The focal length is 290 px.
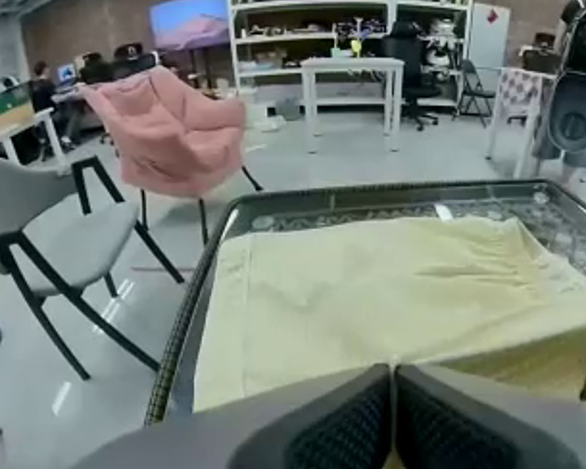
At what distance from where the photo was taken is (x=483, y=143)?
7.680 ft

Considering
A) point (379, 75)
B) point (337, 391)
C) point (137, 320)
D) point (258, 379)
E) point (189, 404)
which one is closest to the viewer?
point (337, 391)

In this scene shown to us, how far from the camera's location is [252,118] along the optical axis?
3.378 m

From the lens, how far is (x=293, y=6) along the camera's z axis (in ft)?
10.034

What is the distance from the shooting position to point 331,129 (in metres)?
2.970

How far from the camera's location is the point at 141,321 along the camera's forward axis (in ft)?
4.006

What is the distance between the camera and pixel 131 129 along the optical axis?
1357mm

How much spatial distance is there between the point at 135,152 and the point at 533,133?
2427 mm

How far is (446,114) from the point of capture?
10.374 ft

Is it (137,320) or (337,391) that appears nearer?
(337,391)

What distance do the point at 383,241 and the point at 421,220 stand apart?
0.215 ft

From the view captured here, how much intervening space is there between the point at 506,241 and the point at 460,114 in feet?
12.440

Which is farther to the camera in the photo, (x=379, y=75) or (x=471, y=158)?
(x=379, y=75)

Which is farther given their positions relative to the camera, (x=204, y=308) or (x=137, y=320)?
(x=137, y=320)

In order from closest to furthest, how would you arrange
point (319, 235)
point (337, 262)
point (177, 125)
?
point (337, 262) < point (319, 235) < point (177, 125)

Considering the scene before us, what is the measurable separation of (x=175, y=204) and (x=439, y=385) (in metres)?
2.132

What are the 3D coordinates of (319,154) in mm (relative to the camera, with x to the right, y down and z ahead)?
(214, -689, 2453)

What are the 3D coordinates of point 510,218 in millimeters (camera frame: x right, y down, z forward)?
(333, -24, 364)

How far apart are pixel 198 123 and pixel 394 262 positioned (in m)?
1.739

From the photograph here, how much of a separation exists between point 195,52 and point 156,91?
268.9 centimetres

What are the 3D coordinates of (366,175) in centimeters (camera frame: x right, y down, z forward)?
(51.6, -42.9, 202.0)

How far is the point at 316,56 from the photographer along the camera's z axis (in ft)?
11.416

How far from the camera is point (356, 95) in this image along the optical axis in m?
3.569
